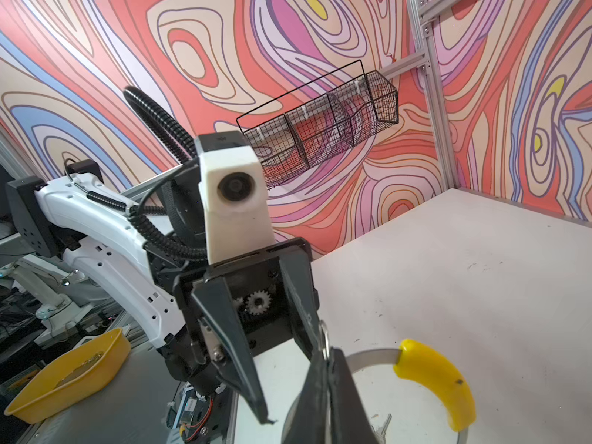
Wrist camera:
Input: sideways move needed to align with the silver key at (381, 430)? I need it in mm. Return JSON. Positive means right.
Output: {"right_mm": 76}
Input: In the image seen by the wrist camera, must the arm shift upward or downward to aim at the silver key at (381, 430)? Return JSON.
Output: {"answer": "down"}
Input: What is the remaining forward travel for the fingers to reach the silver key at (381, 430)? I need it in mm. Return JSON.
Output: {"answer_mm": 107}
